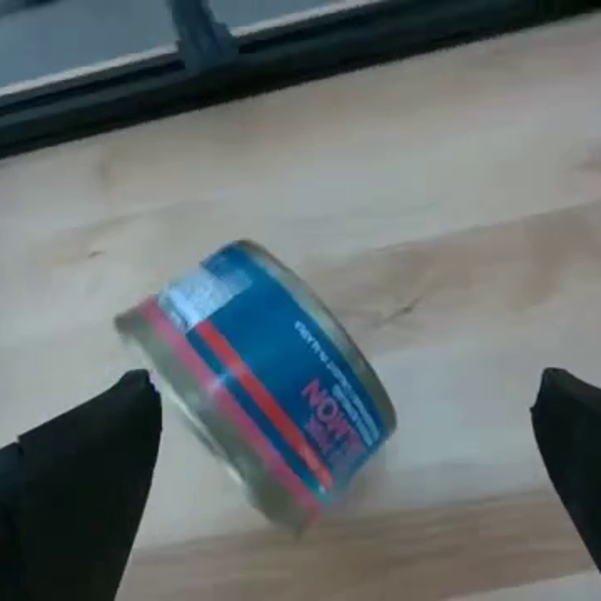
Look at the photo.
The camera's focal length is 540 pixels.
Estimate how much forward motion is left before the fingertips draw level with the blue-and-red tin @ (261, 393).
0.6 in
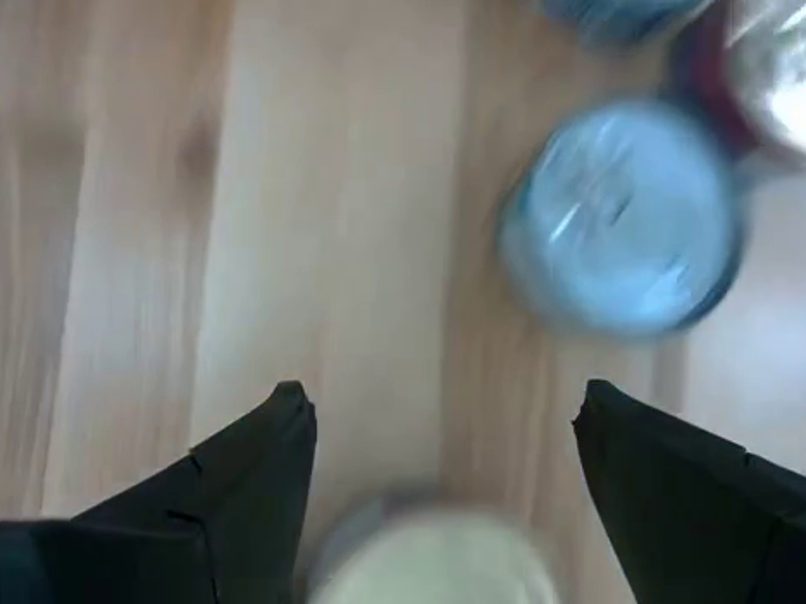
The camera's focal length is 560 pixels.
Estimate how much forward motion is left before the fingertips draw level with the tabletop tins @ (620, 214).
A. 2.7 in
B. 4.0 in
B
